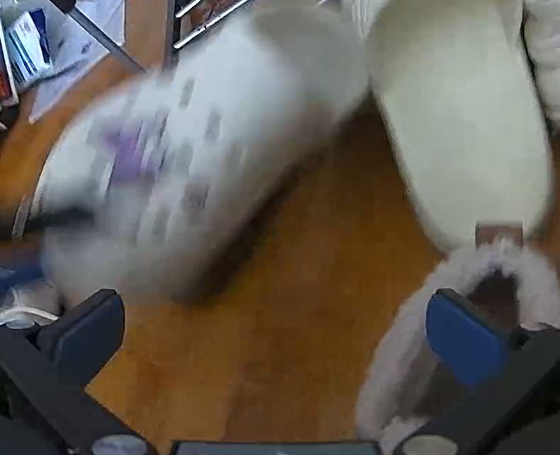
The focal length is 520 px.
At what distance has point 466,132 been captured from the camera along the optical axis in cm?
28.5

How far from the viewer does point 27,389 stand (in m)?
0.07

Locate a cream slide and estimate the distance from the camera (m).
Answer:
(450, 51), 0.281 m

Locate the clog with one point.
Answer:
[202, 157]

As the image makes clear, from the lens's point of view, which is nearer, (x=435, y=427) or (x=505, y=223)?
(x=435, y=427)

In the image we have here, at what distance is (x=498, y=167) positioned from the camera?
0.28 m

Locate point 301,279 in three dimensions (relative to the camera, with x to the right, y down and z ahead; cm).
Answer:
(1.6, 3.8, 39.4)

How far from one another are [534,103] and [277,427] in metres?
0.26

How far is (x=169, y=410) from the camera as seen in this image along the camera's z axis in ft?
1.30

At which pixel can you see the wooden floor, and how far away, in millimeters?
(309,284), 388 millimeters

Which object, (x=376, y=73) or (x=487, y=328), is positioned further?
(x=376, y=73)

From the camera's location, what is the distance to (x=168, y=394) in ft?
1.33

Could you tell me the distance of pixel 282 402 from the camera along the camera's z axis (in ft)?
1.15

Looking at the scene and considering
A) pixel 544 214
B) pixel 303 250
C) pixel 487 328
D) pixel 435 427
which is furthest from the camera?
pixel 303 250

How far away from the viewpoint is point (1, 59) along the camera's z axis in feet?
2.96

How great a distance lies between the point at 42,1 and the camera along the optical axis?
93.1cm

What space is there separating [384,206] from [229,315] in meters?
0.15

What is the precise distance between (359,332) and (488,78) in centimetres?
18.1

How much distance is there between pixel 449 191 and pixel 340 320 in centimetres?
11.9

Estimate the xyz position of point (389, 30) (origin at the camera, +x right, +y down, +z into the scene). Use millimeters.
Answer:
(65, -114, 291)
